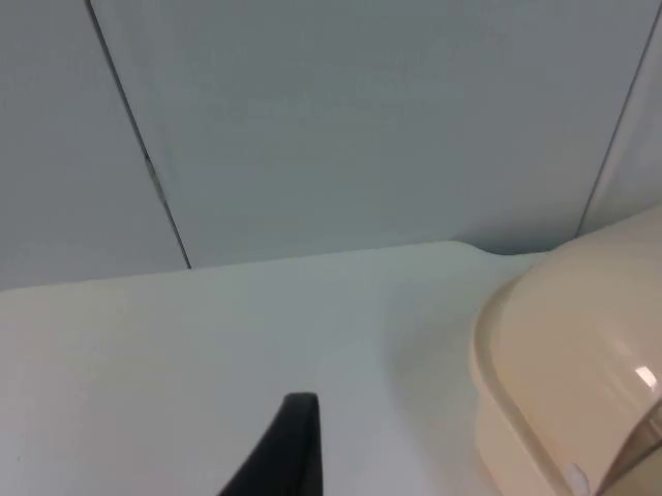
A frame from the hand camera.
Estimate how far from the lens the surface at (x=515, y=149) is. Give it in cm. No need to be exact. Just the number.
55
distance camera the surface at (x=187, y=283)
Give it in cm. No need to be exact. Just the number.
62
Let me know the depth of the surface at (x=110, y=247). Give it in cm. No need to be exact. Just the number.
60
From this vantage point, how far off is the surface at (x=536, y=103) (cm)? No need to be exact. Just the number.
52
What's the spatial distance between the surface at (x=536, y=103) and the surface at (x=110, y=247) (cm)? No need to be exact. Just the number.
40
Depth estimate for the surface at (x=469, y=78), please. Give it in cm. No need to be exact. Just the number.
49
